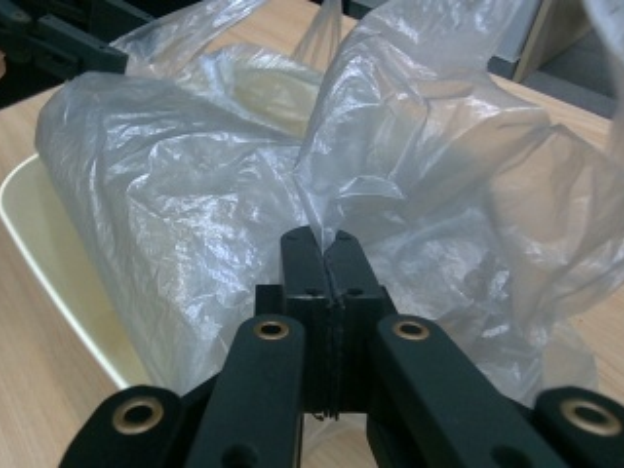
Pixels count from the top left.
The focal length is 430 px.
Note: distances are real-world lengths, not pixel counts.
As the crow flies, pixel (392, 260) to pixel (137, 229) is 8.3 cm.
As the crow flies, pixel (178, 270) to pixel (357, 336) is 6.4 cm.
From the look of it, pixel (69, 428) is 24.0 cm from the camera.
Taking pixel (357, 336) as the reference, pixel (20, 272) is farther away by 23.0 cm.
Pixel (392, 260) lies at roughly 13.8 cm from the camera.
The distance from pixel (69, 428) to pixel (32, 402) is 3.3 cm.
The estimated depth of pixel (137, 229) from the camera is 13.4 cm.
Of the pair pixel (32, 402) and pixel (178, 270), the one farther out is pixel (32, 402).
